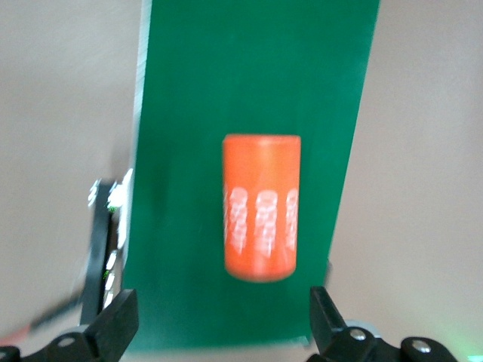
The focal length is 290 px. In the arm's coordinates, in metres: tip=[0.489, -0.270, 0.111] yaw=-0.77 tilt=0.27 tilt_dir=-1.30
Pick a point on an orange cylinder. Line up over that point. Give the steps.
Orange cylinder: pixel (260, 207)
Spot straight below the gripper: (214, 260)
Error right in the image ≈ 0.025 m
Error up in the image ≈ 0.045 m
Image right, in the arm's axes = (cos(yaw), sin(yaw)) = (cos(-0.77), sin(-0.77)) = (0.718, -0.696)
Image up, in the arm's axes = (-sin(yaw), cos(yaw)) = (0.696, 0.718)
Move = error right × image right + error up × image up = 0.025 × (0.718, -0.696) + 0.045 × (0.696, 0.718) = (0.049, 0.015) m
Goal = tip + move = (0.489, -0.270) + (0.049, 0.015) = (0.538, -0.255) m
Distance to move = √(0.049² + 0.015²) = 0.051 m
Already lined up (within 0.02 m)? 0.051 ≥ 0.02, so no
